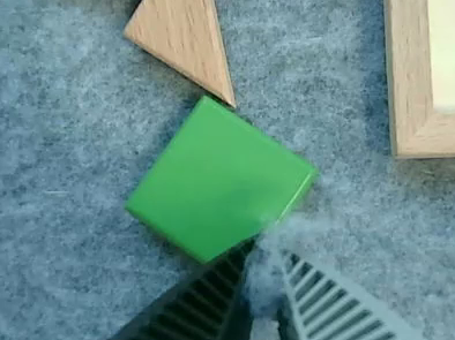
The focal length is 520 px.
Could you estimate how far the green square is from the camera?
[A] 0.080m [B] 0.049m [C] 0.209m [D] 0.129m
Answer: D
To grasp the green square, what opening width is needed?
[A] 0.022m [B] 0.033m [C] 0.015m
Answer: B
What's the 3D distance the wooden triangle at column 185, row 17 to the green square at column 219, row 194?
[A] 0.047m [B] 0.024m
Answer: A
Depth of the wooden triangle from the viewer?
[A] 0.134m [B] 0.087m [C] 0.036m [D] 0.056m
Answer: A
